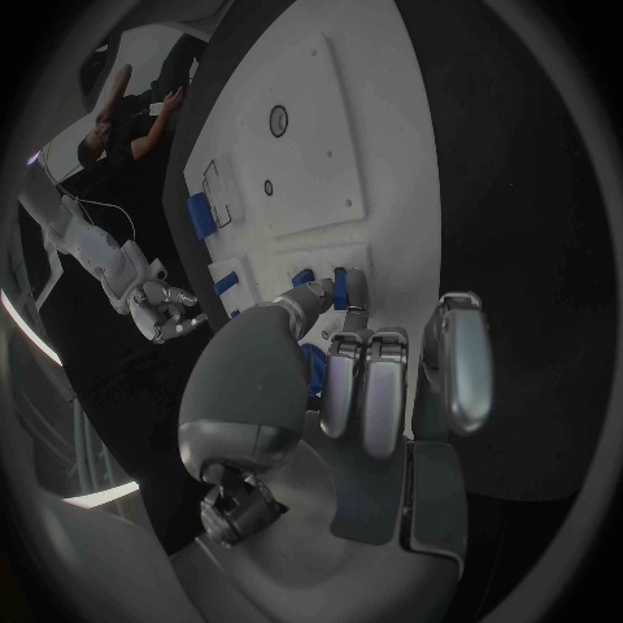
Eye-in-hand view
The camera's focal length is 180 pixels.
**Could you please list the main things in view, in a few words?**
Robot hand, robot arm, person, white boards, blue parts, table

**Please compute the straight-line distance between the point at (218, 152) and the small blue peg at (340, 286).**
217 millimeters

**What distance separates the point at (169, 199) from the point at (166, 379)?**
612 millimeters

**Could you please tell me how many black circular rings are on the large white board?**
There are two black rings on the large white board.

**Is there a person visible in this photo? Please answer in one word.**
Yes

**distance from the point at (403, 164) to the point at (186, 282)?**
758 millimeters

